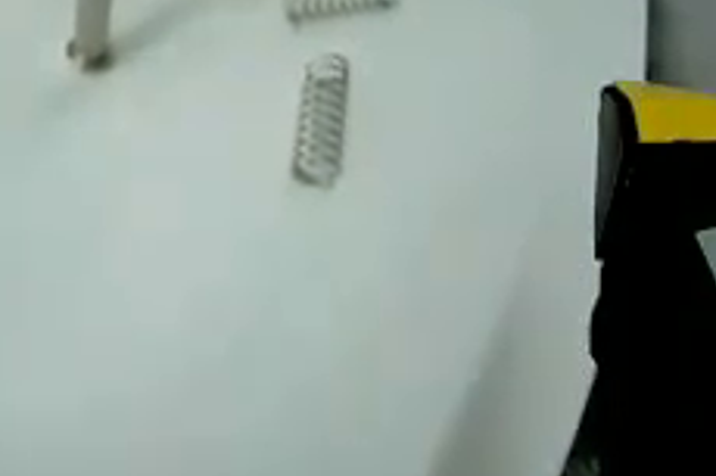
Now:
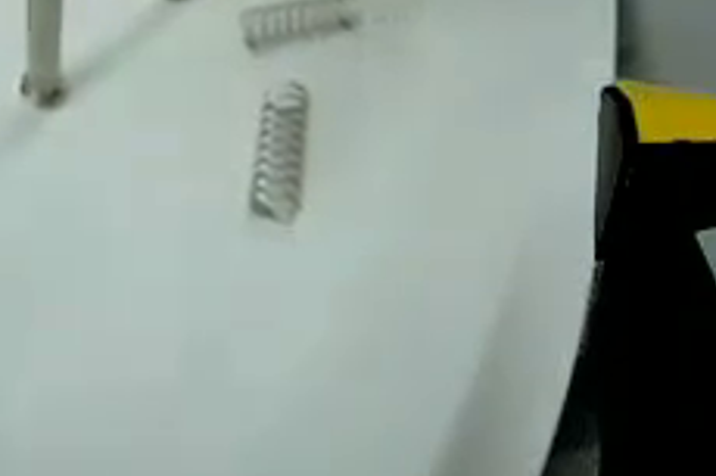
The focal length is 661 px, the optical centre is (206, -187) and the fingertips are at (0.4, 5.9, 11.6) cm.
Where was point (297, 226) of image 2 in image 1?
[335, 193]
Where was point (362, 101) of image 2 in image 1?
[401, 75]
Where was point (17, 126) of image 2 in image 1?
[60, 91]
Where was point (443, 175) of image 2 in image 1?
[477, 149]
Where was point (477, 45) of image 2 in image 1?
[511, 27]
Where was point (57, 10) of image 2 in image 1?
out of view
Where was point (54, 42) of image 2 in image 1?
[104, 6]
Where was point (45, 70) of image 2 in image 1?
[93, 34]
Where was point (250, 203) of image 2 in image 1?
[291, 171]
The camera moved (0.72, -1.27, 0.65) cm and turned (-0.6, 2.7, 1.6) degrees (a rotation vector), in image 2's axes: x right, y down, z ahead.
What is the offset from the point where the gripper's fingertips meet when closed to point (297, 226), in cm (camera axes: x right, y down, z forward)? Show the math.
In image 1: (335, 193)
Lens distortion: too large to triangulate
Depth ≈ 18.0 cm
Right of the camera ≈ 2.9 cm
Down from the camera ≈ 13.3 cm
From the fingertips = (right, down, depth) − fingertips = (2.9, 13.3, 18.0) − (0.4, 5.9, 11.6) = (2.5, 7.4, 6.4) cm
Between the fingers? no
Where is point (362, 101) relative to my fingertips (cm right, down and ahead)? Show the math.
In image 1: (401, 75)
Lens distortion: significant, but it mostly cancels in the depth
With the camera's turn undone = (401, 75) rotated by (0.6, -2.7, -1.6) degrees = (374, 59)
Shift in y = 59 − 101 = -42 px
Pixels from centre = 59 − (-187) = 246 px
Depth = (focal length × move down − pixels from centre × move ahead) ÷ shift = (661 × (-1.27) − 246 × 0.65) ÷ (-42) = (-839.47 − 159.9) ÷ (-42) = -999.37 ÷ (-42) = 23.8 cm
Right of the camera ≈ 6.2 cm
Down from the camera ≈ 11.4 cm
From the fingertips = (right, down, depth) − fingertips = (6.2, 11.4, 23.8) − (0.4, 5.9, 11.6) = (5.8, 5.5, 12.2) cm
Between the fingers? no
